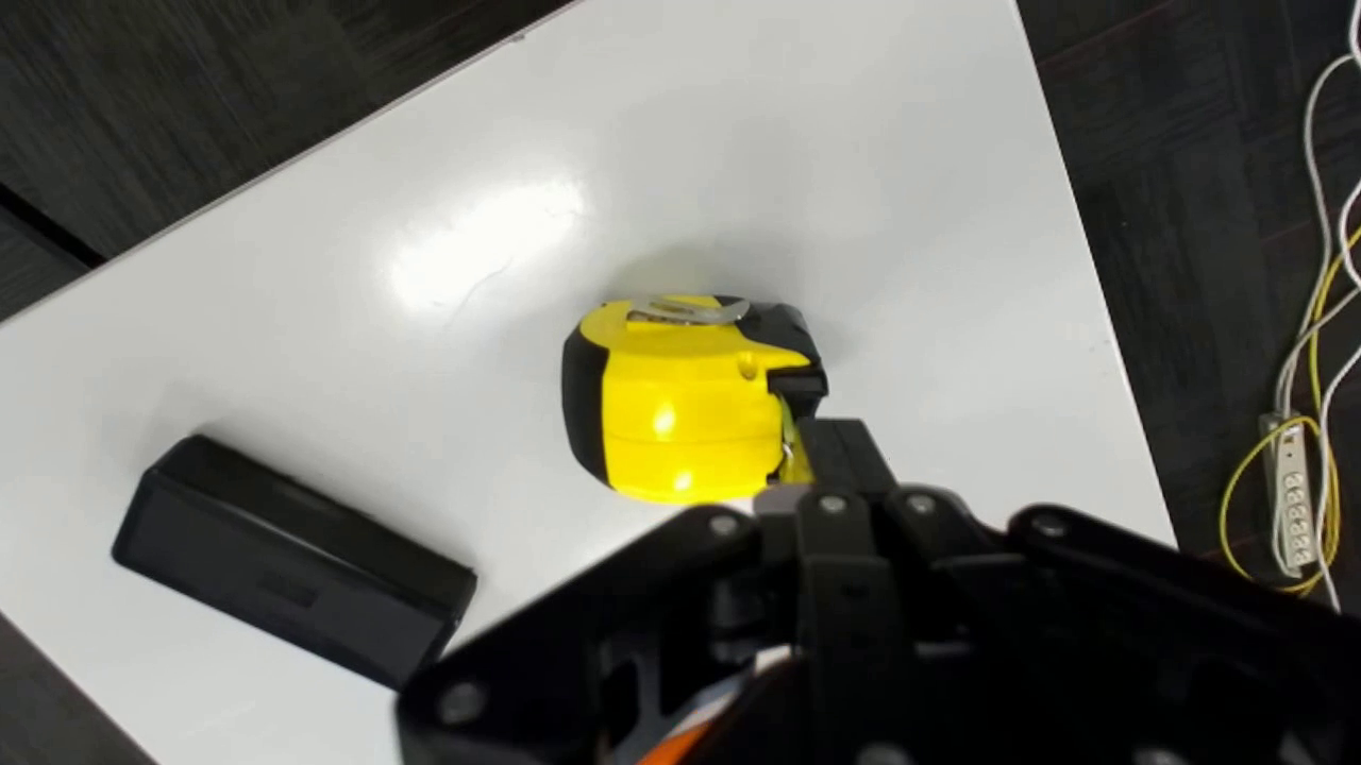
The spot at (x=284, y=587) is 0.03 meters above the work surface.
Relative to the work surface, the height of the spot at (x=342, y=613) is 0.03 meters.
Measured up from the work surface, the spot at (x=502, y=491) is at 0.00 meters.
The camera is 0.26 meters above the work surface.
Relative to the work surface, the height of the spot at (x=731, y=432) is 0.08 meters.
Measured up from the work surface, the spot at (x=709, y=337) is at 0.06 meters.
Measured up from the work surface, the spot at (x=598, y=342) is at 0.06 meters.
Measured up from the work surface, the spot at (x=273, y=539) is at 0.03 meters.
